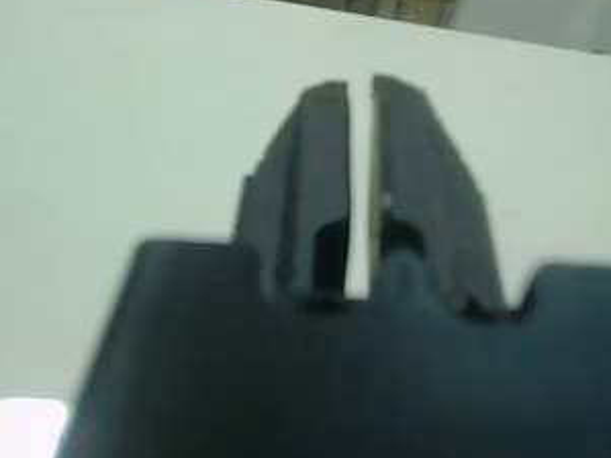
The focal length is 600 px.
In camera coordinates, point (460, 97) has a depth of 51.2 centimetres.
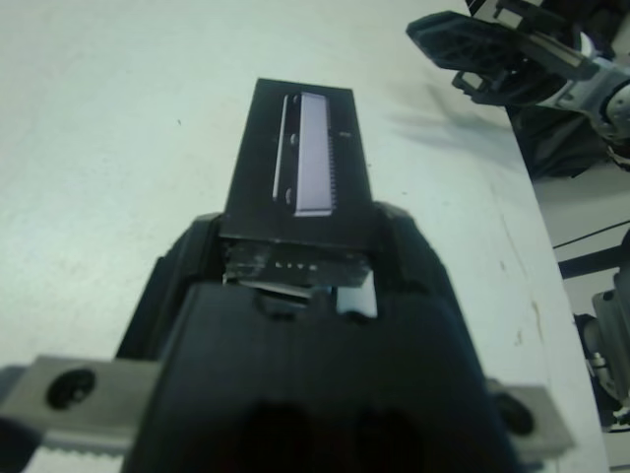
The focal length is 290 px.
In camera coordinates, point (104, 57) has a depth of 17.4 centimetres.
